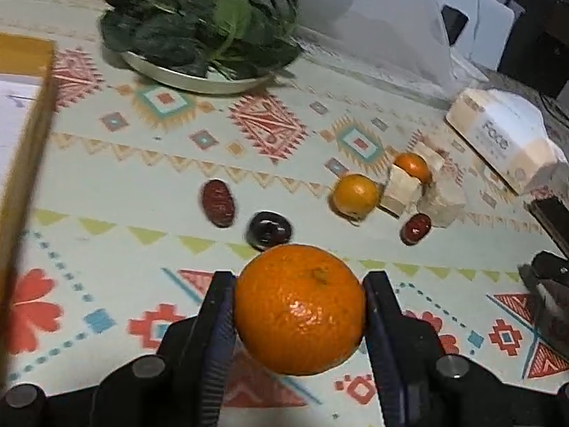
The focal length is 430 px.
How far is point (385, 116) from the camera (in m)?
0.48
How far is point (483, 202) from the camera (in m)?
0.43
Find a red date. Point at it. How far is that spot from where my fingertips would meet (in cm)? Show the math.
Where the fingertips would meet: at (300, 283), depth: about 13.1 cm
Red date: at (216, 197), depth: about 26.9 cm
Ahead = object depth - fingertip depth = 26.9 - 13.1 = 13.8 cm
Right of the fingertips: about -5.3 cm
Down from the fingertips: about -1.8 cm
Straight-line distance = sqrt(ahead^2 + right^2 + down^2) = sqrt(13.8^2 + (-5.3)^2 + (-1.8)^2) = 14.9 cm
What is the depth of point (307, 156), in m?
0.37
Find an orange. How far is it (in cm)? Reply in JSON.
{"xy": [298, 302], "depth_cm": 10.2}
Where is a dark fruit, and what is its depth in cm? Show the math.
Position in the image: (270, 229)
Edge pixels: (246, 236), (289, 221)
Span in the image = sqrt((289 - 246)^2 + (236 - 221)^2) = 46 px
Real span: about 2.8 cm
Depth = focal length * real span / span in the image = 430 * 2.8 / 46 = 26.2 cm
